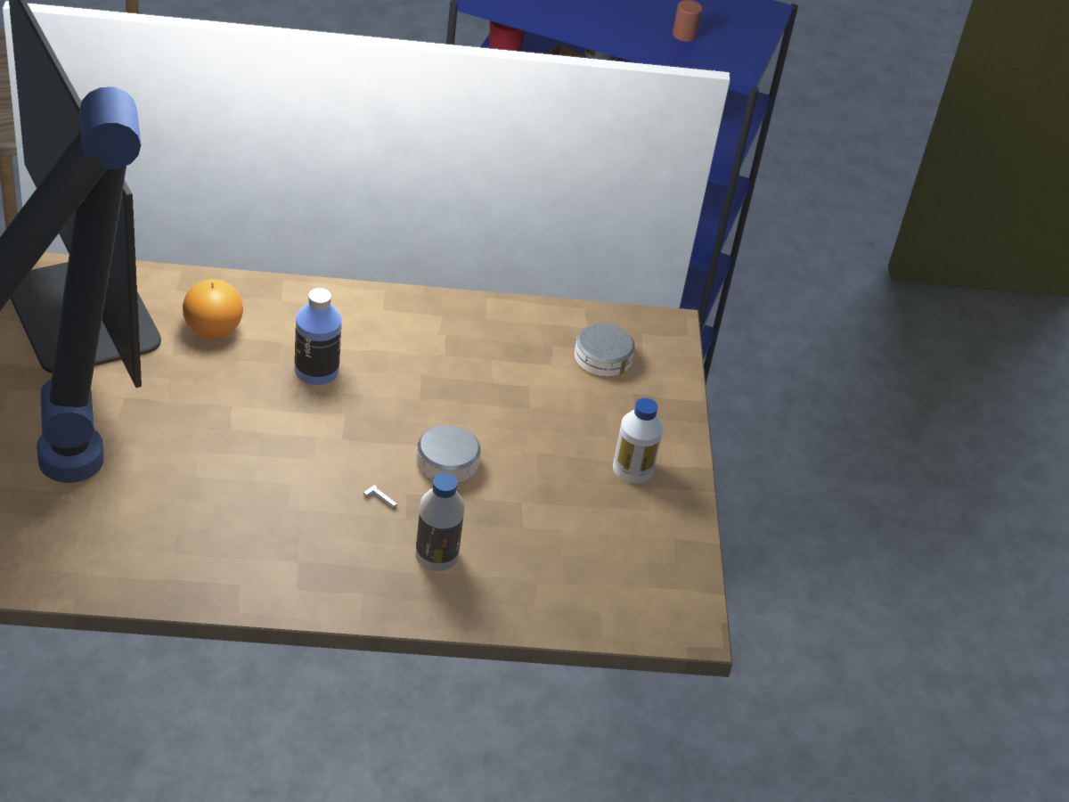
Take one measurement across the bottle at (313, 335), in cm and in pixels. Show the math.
Physical size ≈ 6.2 cm
Edges: (295, 335), (340, 337)
Apparent size = √((340 − 295)² + (337 − 335)²) = 45 px
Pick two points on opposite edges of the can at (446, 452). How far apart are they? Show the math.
Physical size ≈ 8.4 cm
Edges: (416, 449), (479, 457)
Apparent size = √((479 − 416)² + (457 − 449)²) = 64 px
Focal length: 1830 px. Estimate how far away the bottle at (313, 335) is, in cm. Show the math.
Depth = focal length × physical size ÷ apparent size = 1830 × 6.2 ÷ 45 = 252.1 cm
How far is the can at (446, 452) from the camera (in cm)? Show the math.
Depth = focal length × physical size ÷ apparent size = 1830 × 8.4 ÷ 64 = 240.2 cm
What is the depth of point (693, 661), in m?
2.271
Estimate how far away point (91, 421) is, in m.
2.305
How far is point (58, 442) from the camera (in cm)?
231.6
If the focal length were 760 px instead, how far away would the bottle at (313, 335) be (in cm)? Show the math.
Depth = focal length × physical size ÷ apparent size = 760 × 6.2 ÷ 45 = 104.7 cm
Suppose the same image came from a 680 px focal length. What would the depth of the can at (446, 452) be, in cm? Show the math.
Depth = focal length × physical size ÷ apparent size = 680 × 8.4 ÷ 64 = 89.2 cm
